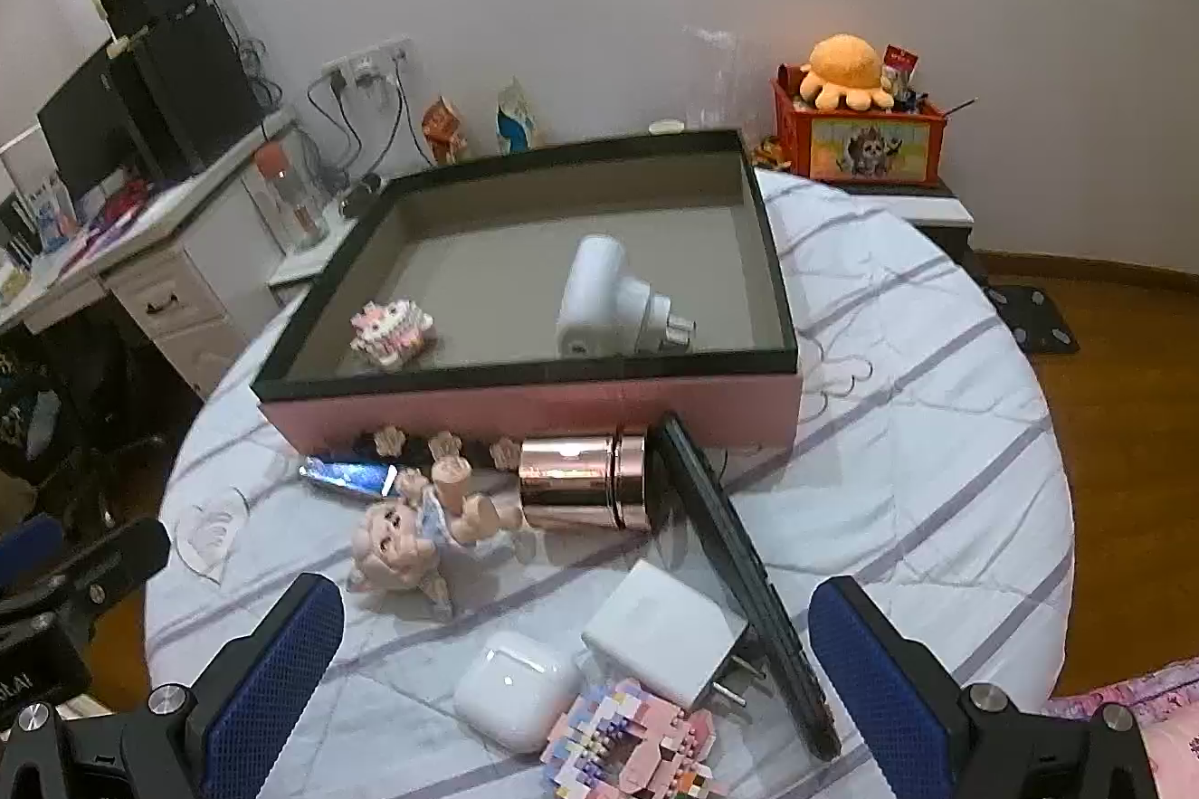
Prompt: Adding atmospheric haze in post, where far objects fade toward gray, which of the white charger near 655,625 or the orange plush would keep more of its original color?
A. the white charger
B. the orange plush
Response: A.

Prompt: If one were laid flat on top of the other, which could end up completely hidden from above, the orange plush or the pink brick model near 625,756?
A. the pink brick model
B. the orange plush
Response: A.

Prompt: Suppose the robot wants the orange plush dead centre in its view. Should it rotate the camera right or left?
A. right
B. left
Response: A.

Prompt: In a NumPy image array indexed as img[row, col] with row 0 at the top, is the row index of the rose-gold cylinder near 570,479 smaller than that of the pink brick model?
A. yes
B. no
Response: A.

Prompt: In a camera coordinate system whose z axis points into the scene, would the rose-gold cylinder near 570,479 sit at a lower z than the orange plush?
A. yes
B. no
Response: A.

Prompt: Which half of a mirrored copy of this photo contains the orange plush, right or left?
A. left
B. right
Response: A.

